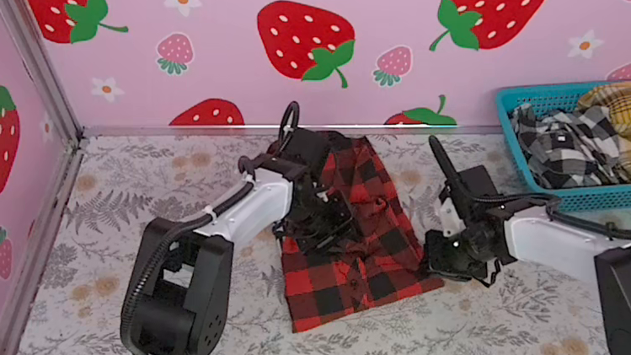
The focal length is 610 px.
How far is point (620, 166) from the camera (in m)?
1.100
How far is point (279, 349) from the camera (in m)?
0.941
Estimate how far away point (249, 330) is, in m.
0.960
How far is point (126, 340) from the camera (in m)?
0.621
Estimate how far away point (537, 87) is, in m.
1.168
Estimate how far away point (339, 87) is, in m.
1.195
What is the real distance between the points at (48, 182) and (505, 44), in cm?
91.5
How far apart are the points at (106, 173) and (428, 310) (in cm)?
65.1
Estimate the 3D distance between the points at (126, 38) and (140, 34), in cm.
2.7
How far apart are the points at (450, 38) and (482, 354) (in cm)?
55.6
